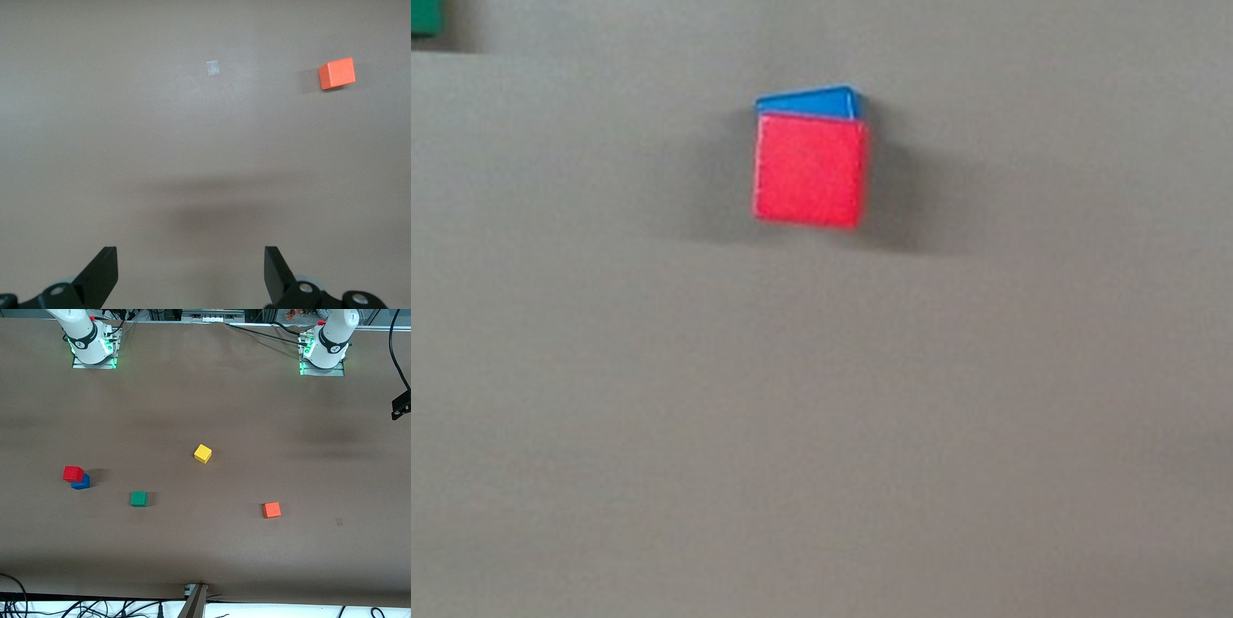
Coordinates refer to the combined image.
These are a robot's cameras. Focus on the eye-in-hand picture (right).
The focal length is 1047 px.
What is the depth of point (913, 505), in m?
0.639
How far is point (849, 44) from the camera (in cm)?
56.2
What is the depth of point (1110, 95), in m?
0.570
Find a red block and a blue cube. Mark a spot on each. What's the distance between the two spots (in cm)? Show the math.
Red block: pixel (811, 168), depth ≈ 49.4 cm
Blue cube: pixel (811, 104), depth ≈ 52.7 cm
Offset across the image ≈ 4.3 cm
Depth offset = 52.7 - 49.4 = 3.3 cm
Straight-line distance = √(offset across the image² + depth offset²) = √(4.3² + 3.3²) = 5.4 cm
